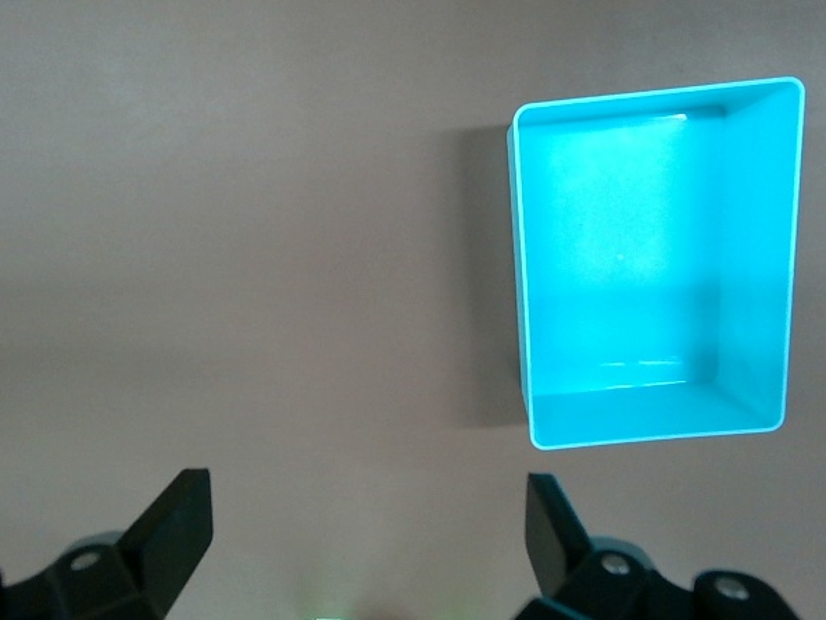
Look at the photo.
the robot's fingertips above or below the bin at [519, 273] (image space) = Below
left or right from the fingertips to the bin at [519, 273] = Right
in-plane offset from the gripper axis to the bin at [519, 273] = Right by 0.123 metres, up by 0.032 metres
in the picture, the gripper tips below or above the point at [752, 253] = Below
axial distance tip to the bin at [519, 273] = 0.367 metres
